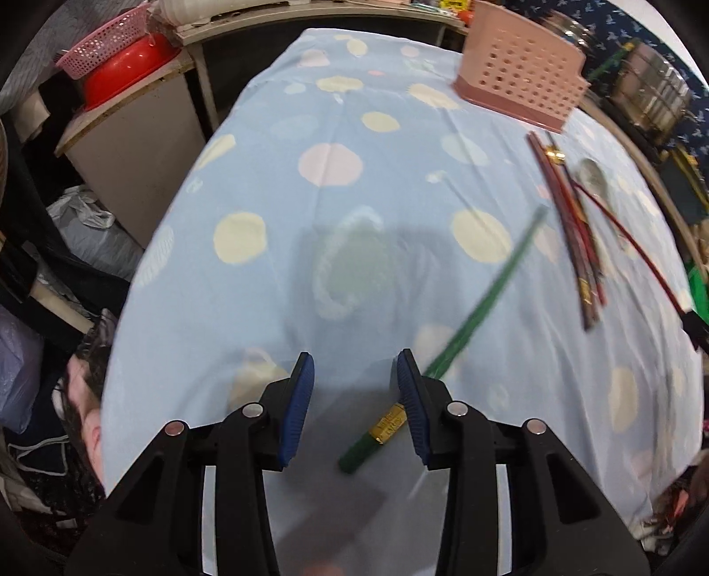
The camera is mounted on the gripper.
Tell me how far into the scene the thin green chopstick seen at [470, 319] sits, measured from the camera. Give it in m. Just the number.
0.138
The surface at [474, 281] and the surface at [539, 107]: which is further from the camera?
surface at [539, 107]
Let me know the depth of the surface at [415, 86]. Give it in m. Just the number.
0.258
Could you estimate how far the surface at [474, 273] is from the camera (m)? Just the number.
0.152
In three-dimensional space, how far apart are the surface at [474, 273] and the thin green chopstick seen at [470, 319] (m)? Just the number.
0.030
